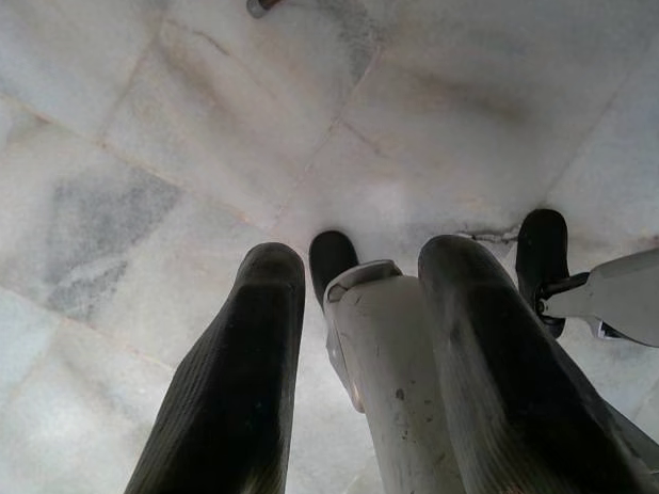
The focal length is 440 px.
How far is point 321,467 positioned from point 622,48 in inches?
30.34

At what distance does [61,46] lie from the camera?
61.5cm

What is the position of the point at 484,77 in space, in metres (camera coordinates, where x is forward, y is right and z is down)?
(0.623, 0.225, -0.246)

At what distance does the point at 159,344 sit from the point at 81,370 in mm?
126

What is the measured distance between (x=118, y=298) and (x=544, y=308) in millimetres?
596

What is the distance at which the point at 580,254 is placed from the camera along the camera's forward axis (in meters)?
0.65

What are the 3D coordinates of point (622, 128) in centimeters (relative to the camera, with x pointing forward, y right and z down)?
(63.3, 43.3, -17.5)

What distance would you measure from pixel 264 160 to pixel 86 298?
334mm

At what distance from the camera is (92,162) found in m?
0.63

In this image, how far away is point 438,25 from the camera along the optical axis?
0.62 meters

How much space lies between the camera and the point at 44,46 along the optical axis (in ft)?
2.02

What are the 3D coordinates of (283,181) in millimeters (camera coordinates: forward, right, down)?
(632, -67, -95)

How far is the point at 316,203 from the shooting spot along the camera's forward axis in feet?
2.08

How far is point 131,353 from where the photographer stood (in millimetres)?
655

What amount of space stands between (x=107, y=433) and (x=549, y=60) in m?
0.86

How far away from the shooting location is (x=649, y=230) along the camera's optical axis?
647mm

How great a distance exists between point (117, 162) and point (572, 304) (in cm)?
63.0

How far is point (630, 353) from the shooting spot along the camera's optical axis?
2.236 ft
